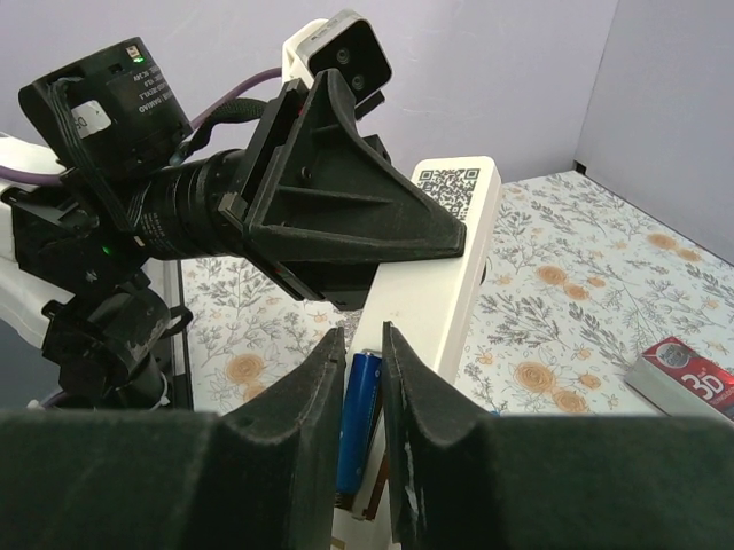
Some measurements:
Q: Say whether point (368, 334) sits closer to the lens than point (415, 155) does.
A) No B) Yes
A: B
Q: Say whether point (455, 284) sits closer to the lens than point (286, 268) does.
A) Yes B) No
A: A
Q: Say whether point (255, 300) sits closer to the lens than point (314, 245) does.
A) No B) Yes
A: A
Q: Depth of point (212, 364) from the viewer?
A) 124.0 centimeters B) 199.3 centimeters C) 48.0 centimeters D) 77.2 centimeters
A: C
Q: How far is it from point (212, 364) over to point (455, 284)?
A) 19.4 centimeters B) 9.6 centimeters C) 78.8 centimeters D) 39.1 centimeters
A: D
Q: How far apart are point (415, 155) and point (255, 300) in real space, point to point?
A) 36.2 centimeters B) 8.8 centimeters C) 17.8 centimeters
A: A
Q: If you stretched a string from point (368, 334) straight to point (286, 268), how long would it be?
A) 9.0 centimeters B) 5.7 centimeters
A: B
